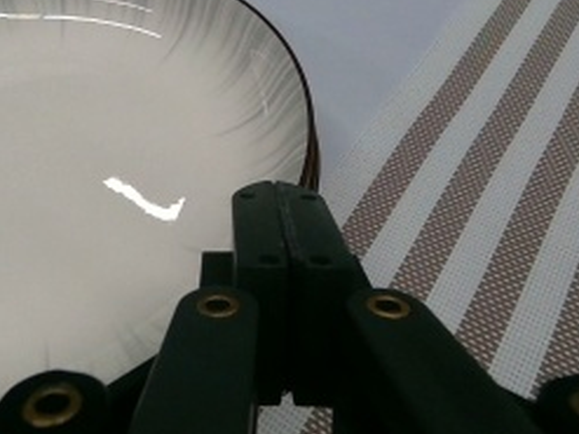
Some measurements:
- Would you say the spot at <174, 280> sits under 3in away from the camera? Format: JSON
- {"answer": false}
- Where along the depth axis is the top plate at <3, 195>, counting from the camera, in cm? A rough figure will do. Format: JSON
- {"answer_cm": 17}
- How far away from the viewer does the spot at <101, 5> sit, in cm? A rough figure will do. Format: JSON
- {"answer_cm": 19}
